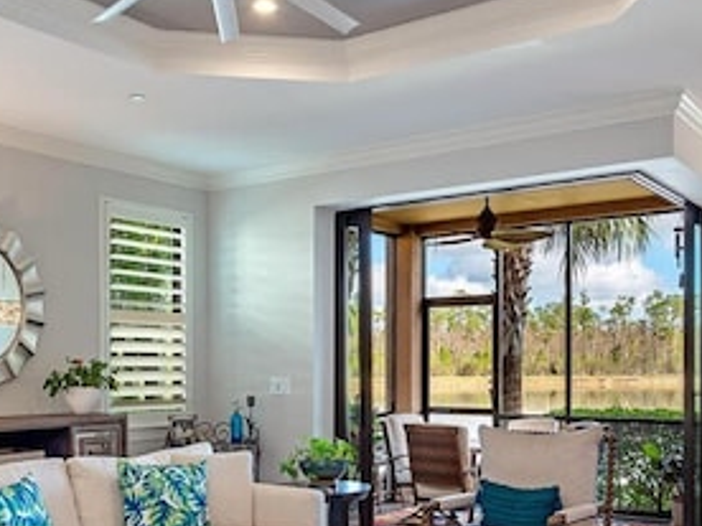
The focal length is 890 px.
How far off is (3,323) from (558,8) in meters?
3.82

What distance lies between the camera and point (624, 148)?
5.25 metres

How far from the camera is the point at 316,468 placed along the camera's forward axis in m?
5.20

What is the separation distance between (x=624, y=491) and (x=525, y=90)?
4434mm

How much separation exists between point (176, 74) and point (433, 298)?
194 inches

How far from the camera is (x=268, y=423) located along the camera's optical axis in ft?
22.4

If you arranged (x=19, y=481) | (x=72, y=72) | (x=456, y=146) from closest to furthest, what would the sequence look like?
1. (x=19, y=481)
2. (x=72, y=72)
3. (x=456, y=146)

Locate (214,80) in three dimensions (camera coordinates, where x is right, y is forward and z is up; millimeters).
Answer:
(-720, 4948, 955)

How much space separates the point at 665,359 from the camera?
7912 millimetres

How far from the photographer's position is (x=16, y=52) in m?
4.52

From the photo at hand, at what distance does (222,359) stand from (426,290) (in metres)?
2.93

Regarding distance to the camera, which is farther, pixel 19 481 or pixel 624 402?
pixel 624 402

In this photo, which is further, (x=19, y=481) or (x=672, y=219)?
(x=672, y=219)

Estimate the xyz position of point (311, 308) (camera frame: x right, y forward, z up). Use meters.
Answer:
(-0.29, 6.68, -0.36)

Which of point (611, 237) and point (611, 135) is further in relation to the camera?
point (611, 237)

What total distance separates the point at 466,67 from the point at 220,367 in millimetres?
3443

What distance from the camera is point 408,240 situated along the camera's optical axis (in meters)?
9.41

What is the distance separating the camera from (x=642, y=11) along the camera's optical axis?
3.97m

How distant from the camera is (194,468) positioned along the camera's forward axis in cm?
439

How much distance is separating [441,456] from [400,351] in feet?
8.11

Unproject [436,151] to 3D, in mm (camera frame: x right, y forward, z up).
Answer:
(574, 6097, 725)

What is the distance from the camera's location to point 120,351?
21.3ft

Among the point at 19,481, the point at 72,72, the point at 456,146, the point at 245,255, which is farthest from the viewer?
the point at 245,255
